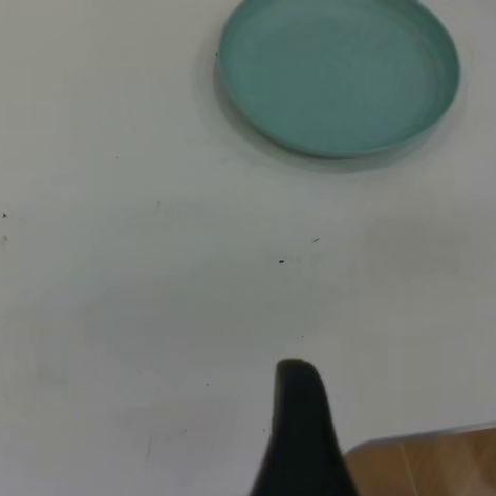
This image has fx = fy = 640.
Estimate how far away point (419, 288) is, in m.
0.460
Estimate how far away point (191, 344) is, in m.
0.442
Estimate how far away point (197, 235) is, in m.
0.480
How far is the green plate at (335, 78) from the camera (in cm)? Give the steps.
Actual span: about 19.2 cm
Edges: (221, 78), (458, 78)
Span in the image = 458 - 221 = 237 px
Depth = focal length * actual span / span in the image = 640 * 19.2 / 237 = 51.8 cm
